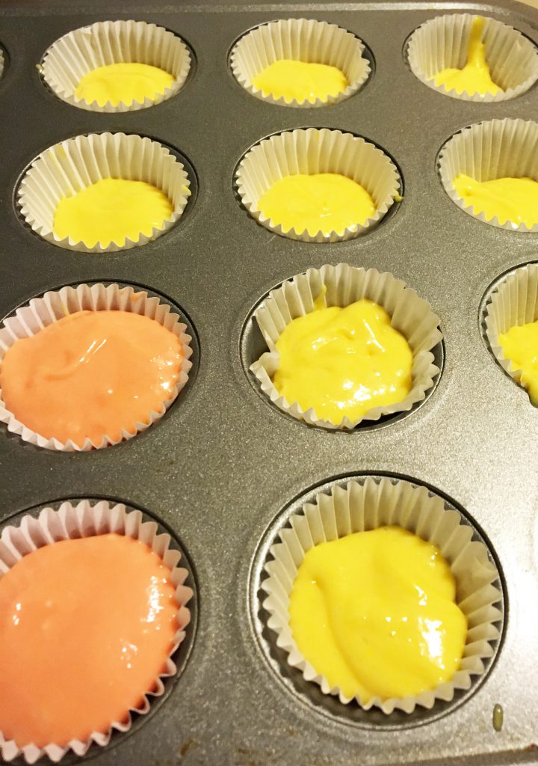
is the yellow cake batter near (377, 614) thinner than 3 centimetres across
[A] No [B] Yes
A

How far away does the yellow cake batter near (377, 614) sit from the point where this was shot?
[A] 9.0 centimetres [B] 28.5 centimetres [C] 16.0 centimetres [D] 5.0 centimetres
B

